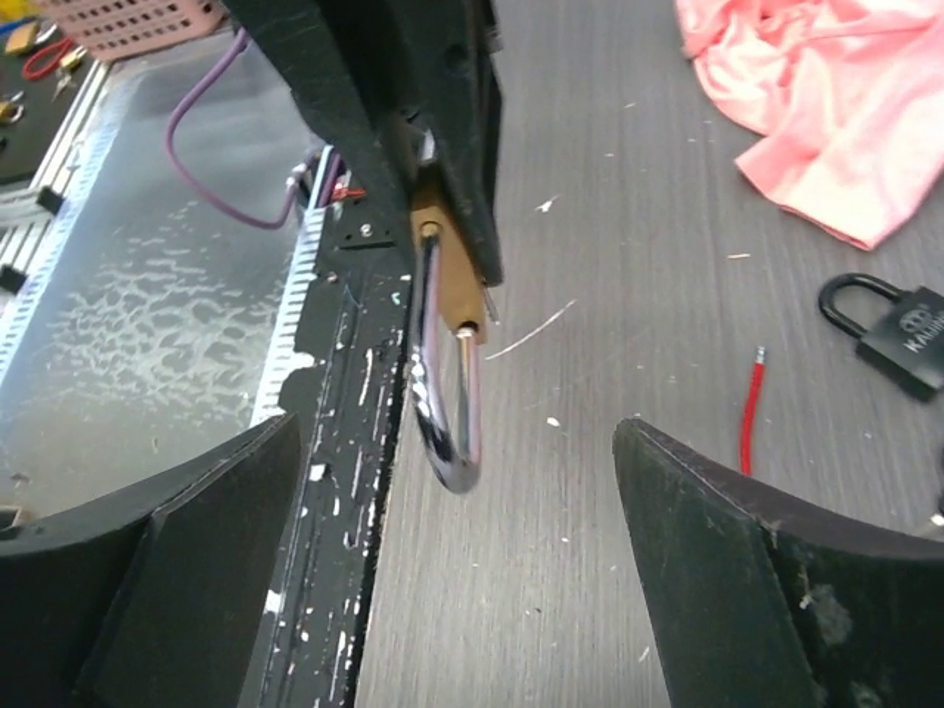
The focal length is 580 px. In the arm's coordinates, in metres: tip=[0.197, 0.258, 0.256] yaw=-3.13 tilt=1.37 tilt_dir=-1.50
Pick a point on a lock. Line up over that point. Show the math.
Lock: at (903, 345)
Spot straight below the gripper: (455, 430)
Offset right in the picture: about 0.206 m
Offset up in the picture: about 0.108 m
Picture right, in the arm's axes = (cos(yaw), sin(yaw)) = (cos(-3.13), sin(-3.13)) = (-1.000, -0.012)
Picture up, in the arm's axes = (-sin(yaw), cos(yaw)) = (0.012, -1.000)
Move = offset right * picture right + offset up * picture up = 0.206 * (-1.000, -0.012) + 0.108 * (0.012, -1.000) = (-0.205, -0.110) m
Target = tip + move = (0.197, 0.258) + (-0.205, -0.110) = (-0.008, 0.148) m
Length of the move = sqrt((-0.205)^2 + (-0.110)^2) = 0.233 m
Already lined up (within 0.02 m)? 0.233 >= 0.02, so no
